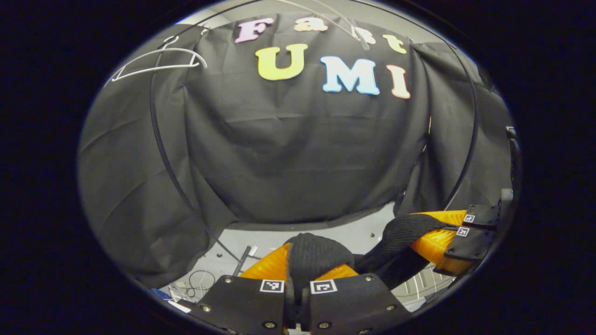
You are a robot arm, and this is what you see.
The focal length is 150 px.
In this picture, how far from the camera is pixel x=317, y=183 in meters? Leave out the unit.

0.921

Find the distance between pixel x=221, y=86 and the camera. [meters] Leave out the unit.

0.648

Find the depth of pixel x=282, y=127. [meters] Leave out the unit.

0.766

Camera-wise, pixel x=343, y=183 or pixel x=281, y=128, which is closer?

pixel x=281, y=128

Please report the distance between the lens and pixel x=240, y=73. [meters] Leave out the unit.

0.630

Please tell me the depth of pixel x=325, y=72 as seen from the camera. [meters] Leave out the unit.

0.625

